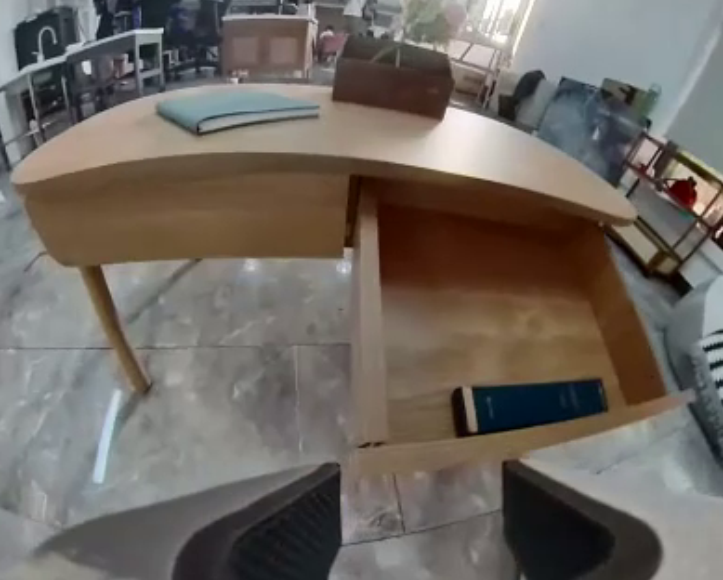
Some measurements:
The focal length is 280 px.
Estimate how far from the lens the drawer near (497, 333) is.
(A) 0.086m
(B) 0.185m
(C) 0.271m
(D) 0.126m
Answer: C
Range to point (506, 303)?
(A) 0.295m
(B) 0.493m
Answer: A
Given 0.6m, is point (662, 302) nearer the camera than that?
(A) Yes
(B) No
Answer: B
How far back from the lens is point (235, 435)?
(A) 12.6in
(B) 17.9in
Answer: B
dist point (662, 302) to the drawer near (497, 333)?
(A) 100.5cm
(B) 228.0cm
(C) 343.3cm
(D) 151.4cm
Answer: D
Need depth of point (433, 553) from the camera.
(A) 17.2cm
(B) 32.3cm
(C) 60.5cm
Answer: B
